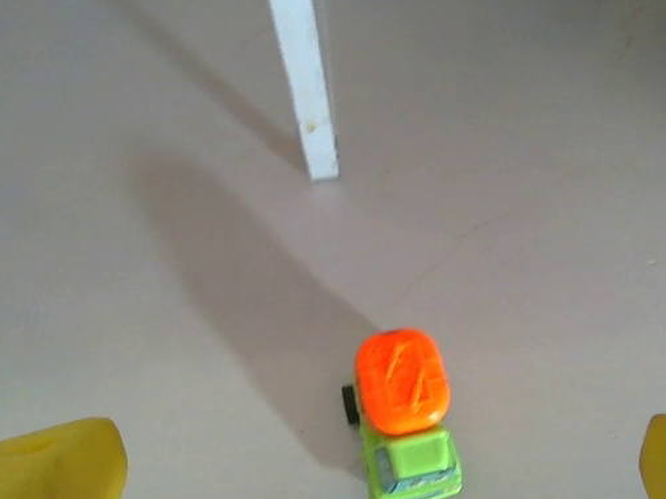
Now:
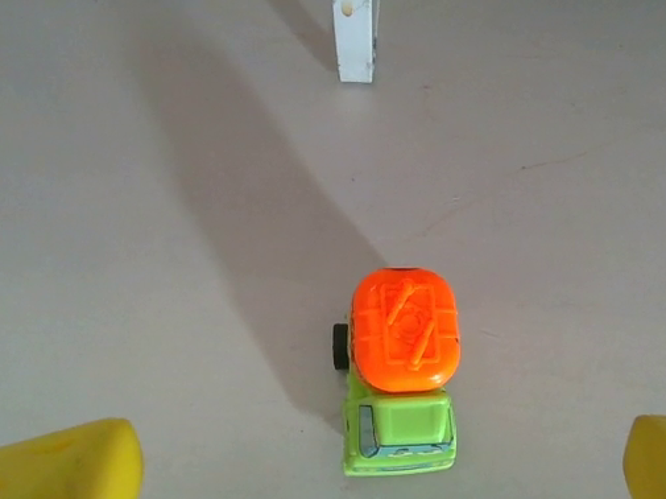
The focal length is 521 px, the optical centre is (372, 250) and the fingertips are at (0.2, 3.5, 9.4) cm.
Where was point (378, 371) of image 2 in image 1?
[386, 418]
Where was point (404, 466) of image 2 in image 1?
[420, 496]
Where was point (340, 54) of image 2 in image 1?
[310, 158]
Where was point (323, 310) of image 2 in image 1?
[331, 376]
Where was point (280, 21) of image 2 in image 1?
[252, 136]
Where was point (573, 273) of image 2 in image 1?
[532, 309]
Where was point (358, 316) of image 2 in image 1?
[361, 376]
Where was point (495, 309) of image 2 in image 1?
[472, 350]
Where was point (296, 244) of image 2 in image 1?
[297, 324]
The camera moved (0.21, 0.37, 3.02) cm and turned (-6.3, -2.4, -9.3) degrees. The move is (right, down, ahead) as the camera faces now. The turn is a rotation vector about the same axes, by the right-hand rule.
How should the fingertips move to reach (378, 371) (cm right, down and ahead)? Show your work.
Match in image 1: (386, 418)
Lens distortion: small, but the parallax is too slight for a reliable depth
Depth by eye ~ 11.7 cm
Right of the camera = (x - centre x) * depth / focal length = (378 - 372) * 11.7 / 521 = 0.1 cm
Down from the camera = (y - centre y) * depth / focal length = (371 - 250) * 11.7 / 521 = 2.7 cm
From the fingertips = (right, down, depth) - fingertips = (0.1, 2.7, 11.7) - (0.2, 3.5, 9.4) = (-0.1, -0.8, 2.3) cm
If I closed now, would that point be between the fingertips? no
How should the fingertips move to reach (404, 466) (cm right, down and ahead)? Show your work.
Match in image 1: (420, 496)
Lens distortion: small
With the camera's turn undone = (420, 496) rotated by (6.3, 2.4, 9.3) degrees = (405, 436)
Disparity in y = 436 - 466 = -30 px
Pixels from centre = 436 - 250 = 186 px
Depth = (focal length * move down - pixels from centre * move ahead) / disparity = (521 * 0.37 - 186 * 3.02) / (-30) = (192.77 - 561.72) / (-30) = -368.95 / (-30) = 12.3 cm
Right of the camera = (x - centre x) * depth / focal length = (404 - 372) * 12.3 / 521 = 0.8 cm
Down from the camera = (y - centre y) * depth / focal length = (466 - 250) * 12.3 / 521 = 5.1 cm
From the fingertips = (right, down, depth) - fingertips = (0.8, 5.1, 12.3) - (0.2, 3.5, 9.4) = (0.6, 1.6, 2.9) cm
If I closed now, would that point be between the fingertips? no
